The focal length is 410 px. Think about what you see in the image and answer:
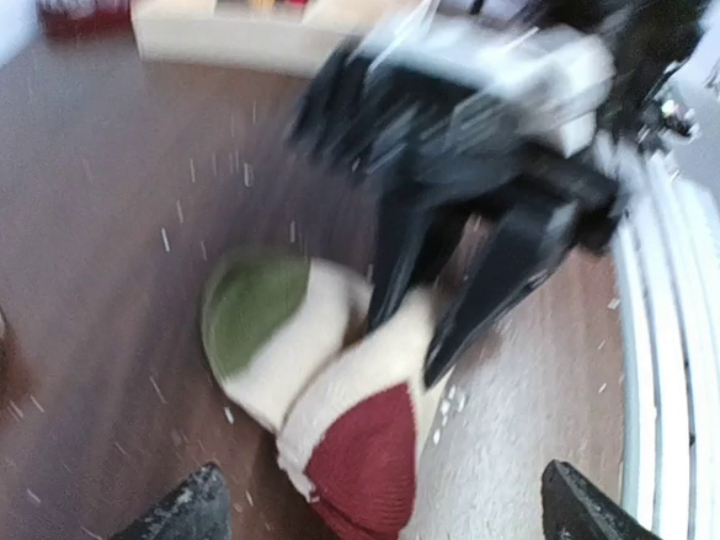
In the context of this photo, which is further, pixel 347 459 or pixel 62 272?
pixel 62 272

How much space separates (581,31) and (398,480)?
17.6 cm

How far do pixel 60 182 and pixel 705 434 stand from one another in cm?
46.2

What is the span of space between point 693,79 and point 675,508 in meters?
0.619

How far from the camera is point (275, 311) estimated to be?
0.602ft

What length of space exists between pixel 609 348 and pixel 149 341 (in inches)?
9.92

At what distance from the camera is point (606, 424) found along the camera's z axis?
0.181m

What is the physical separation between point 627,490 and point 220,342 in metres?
0.216

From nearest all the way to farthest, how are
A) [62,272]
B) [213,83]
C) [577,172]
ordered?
[577,172]
[62,272]
[213,83]

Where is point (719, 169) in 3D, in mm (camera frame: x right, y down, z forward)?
(384, -112, 319)

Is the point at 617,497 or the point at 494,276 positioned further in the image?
the point at 617,497

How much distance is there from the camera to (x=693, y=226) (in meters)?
0.264

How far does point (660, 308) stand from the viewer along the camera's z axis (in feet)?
0.728

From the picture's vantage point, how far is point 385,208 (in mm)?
150

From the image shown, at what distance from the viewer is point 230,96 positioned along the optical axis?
0.300 m

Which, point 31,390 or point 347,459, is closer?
point 347,459

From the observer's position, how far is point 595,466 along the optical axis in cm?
16.9

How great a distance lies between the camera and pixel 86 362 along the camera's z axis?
181 mm

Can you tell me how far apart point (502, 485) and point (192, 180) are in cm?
24.9

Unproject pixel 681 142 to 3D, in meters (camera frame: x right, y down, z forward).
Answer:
(0.338, -0.139, 0.332)

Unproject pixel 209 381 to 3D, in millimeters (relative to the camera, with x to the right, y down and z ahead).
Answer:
(-72, 53, 183)

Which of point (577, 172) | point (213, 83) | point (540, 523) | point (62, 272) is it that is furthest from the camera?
point (213, 83)

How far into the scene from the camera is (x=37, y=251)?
0.699 feet
